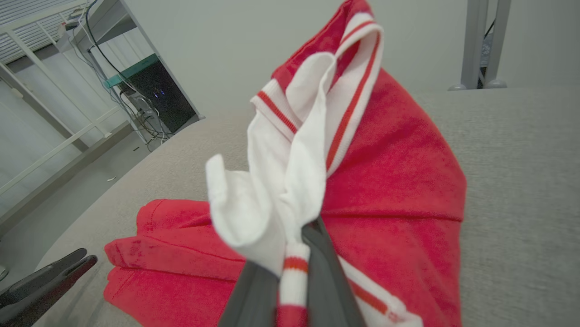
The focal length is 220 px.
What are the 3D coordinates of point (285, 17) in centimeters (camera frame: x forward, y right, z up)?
(55.4, -1.0, 40.9)

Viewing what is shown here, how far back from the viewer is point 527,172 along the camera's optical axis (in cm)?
15.3

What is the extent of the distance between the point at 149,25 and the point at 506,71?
1037mm

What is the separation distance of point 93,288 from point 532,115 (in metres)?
0.49

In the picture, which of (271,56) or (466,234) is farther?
(271,56)

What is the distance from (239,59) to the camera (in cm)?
70.4

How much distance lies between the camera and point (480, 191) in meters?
0.16

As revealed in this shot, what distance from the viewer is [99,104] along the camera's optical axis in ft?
5.19

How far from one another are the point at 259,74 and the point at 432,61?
476mm

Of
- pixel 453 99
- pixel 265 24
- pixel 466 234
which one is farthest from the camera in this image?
pixel 265 24

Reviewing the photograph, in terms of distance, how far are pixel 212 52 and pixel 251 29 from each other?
0.19 m

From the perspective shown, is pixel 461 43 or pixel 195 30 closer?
pixel 461 43

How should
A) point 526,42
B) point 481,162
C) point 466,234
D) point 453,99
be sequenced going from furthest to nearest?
1. point 526,42
2. point 453,99
3. point 481,162
4. point 466,234

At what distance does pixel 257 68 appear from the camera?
69.6 centimetres

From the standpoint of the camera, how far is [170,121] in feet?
4.73

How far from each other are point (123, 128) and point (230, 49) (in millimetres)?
1504

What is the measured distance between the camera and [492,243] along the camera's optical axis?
13.0cm

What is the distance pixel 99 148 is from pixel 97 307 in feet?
6.12

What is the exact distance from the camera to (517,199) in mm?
143

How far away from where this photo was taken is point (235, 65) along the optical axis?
2.386 ft

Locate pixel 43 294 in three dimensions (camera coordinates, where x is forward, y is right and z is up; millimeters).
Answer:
(207, -244, -113)

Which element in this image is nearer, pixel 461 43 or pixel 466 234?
pixel 466 234

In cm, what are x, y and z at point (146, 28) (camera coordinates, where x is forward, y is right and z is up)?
(77.1, -50.6, 54.1)
